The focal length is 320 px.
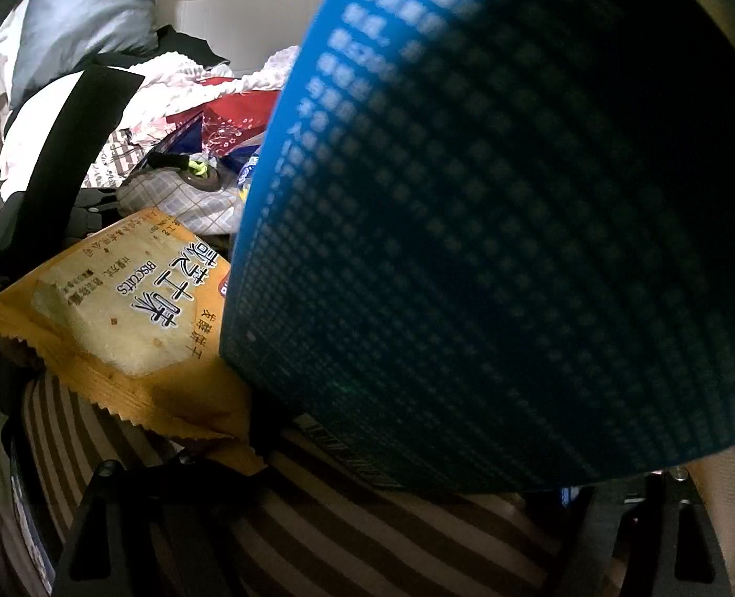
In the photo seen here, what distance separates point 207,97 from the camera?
0.400 metres

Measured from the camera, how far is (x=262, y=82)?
47.4 centimetres

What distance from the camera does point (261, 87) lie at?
475 mm

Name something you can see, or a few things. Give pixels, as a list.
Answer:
- orange packet (124, 314)
- blue box (491, 210)

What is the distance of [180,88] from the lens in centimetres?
38.9

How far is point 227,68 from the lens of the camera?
0.627 meters

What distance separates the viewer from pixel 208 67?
0.571 metres
